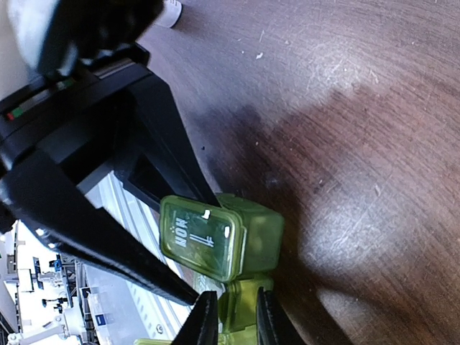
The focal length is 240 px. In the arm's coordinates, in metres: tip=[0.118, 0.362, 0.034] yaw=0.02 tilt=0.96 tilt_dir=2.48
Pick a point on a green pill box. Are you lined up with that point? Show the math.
Green pill box: at (228, 242)
Going straight down, the gripper lands at: (237, 301)
Offset right in the picture ~ 0.008 m (measured parallel to the ground, though from here the point appears left of the landing spot)
Offset up in the picture ~ 0.028 m
Picture right, in the arm's axes = (cos(yaw), sin(yaw)) = (cos(0.02), sin(0.02)) = (1.000, 0.020)
Picture up, in the arm's axes = (-sin(yaw), cos(yaw)) = (-0.020, 1.000)
Move = offset right * picture right + offset up * picture up = 0.008 * (1.000, 0.020) + 0.028 * (-0.020, 1.000) = (0.007, 0.028) m
Target = tip + move = (0.118, 0.362) + (0.007, 0.028) = (0.125, 0.390) m
Length of the move = sqrt(0.007**2 + 0.028**2) = 0.029 m
Lined up (within 0.02 m)? 0.029 >= 0.02, so no
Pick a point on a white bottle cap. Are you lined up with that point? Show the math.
White bottle cap: at (168, 17)
Going straight down, the gripper lands at: (237, 301)
Offset right in the picture ~ -0.094 m
Offset up in the picture ~ 0.210 m
Picture right, in the arm's axes = (cos(yaw), sin(yaw)) = (cos(0.02), sin(0.02)) = (1.000, 0.020)
Picture up, in the arm's axes = (-sin(yaw), cos(yaw)) = (-0.020, 1.000)
Move = offset right * picture right + offset up * picture up = -0.094 * (1.000, 0.020) + 0.210 * (-0.020, 1.000) = (-0.098, 0.208) m
Target = tip + move = (0.118, 0.362) + (-0.098, 0.208) = (0.020, 0.570) m
Length of the move = sqrt((-0.098)**2 + 0.208**2) = 0.230 m
Lined up (within 0.02 m)? 0.230 >= 0.02, so no
